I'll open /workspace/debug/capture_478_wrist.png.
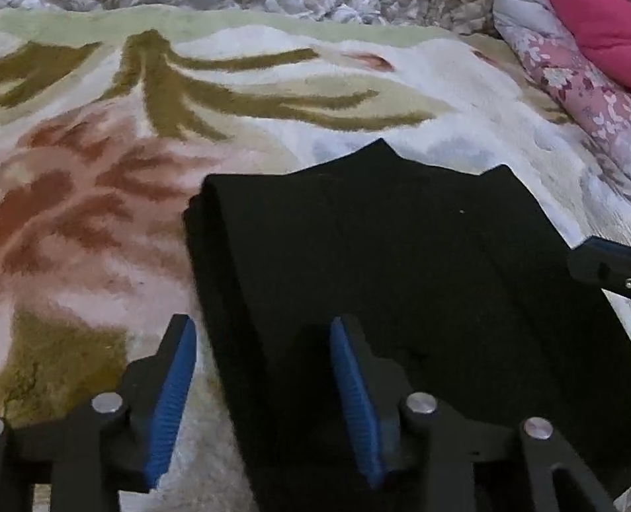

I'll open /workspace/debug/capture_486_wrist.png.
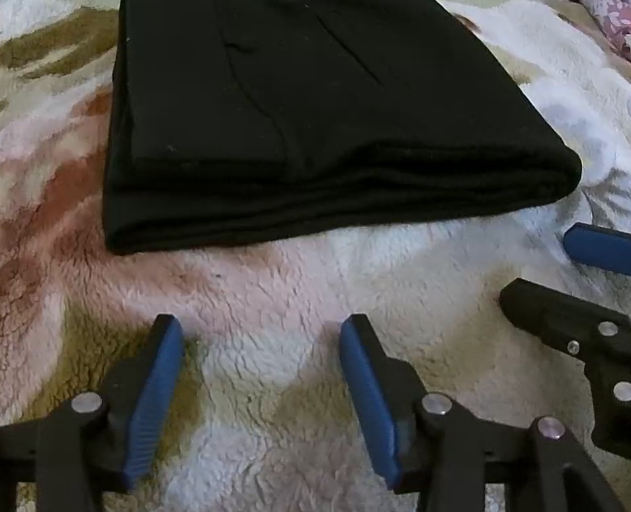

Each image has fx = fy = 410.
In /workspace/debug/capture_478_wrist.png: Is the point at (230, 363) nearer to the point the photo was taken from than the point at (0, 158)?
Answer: yes
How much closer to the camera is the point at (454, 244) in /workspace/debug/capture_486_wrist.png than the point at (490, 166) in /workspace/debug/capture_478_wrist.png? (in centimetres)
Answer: 12.6 cm
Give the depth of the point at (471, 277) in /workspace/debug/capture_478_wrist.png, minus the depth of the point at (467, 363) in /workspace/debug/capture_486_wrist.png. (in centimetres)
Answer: 5.3 cm
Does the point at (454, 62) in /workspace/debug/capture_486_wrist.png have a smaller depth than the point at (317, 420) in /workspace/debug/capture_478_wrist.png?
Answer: no
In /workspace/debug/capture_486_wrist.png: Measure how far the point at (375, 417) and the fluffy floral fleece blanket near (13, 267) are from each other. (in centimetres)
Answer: approximately 13.9 cm
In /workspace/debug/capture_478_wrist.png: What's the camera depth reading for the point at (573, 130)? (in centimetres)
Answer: approximately 38.4 cm
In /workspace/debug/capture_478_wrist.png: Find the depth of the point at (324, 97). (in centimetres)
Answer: approximately 27.9 cm
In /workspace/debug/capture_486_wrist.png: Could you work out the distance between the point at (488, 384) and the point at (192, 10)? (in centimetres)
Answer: approximately 21.3 cm
